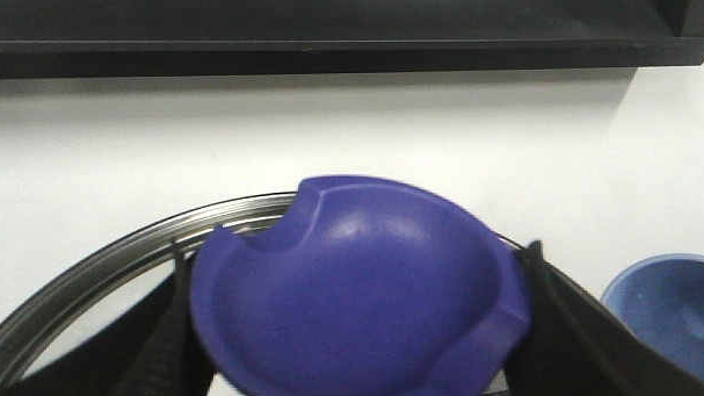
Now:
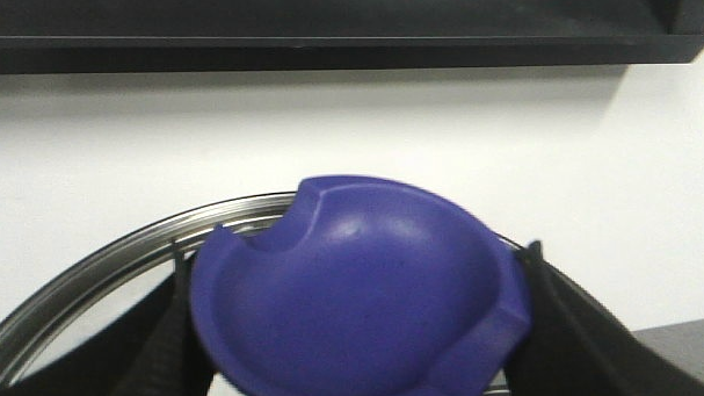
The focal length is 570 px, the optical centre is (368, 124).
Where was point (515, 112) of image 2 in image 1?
[522, 115]
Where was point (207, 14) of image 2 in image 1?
[212, 18]
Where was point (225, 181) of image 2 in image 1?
[231, 186]
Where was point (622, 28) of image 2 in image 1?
[629, 31]
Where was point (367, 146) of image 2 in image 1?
[372, 150]
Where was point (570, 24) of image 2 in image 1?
[576, 27]
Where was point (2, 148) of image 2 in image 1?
[9, 152]
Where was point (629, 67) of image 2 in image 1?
[637, 70]
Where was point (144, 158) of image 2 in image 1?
[150, 162]
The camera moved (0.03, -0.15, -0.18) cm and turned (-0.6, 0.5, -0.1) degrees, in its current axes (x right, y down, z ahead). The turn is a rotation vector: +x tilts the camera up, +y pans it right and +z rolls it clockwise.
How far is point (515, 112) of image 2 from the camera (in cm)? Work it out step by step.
Same point in image 1: (522, 115)
Lens distortion: small
Without the rotation = (522, 115) rotated by (0.6, -0.5, 0.1) degrees = (517, 109)
Shift in y = 109 − 112 = -3 px, too small to triangulate
Depth by eye ≈ 49.6 cm
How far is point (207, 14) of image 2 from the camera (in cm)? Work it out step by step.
Same point in image 1: (212, 18)
Lens distortion: small
Without the rotation = (212, 18) rotated by (0.6, -0.5, 0.1) degrees = (207, 11)
Shift in y = 11 − 14 = -3 px, too small to triangulate
Depth by eye ≈ 35.7 cm
